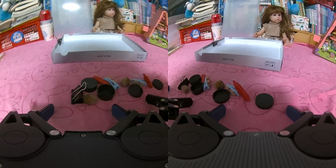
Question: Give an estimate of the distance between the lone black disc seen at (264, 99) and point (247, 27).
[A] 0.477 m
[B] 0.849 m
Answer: [A]

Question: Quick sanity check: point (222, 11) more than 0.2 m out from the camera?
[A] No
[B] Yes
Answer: [B]

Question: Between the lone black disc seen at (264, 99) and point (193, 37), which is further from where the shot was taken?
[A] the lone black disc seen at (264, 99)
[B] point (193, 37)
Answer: [B]

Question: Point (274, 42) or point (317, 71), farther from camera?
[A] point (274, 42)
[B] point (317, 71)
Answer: [A]

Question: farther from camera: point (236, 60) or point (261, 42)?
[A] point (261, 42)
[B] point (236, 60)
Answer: [A]

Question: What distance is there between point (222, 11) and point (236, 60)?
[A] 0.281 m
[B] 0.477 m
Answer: [B]

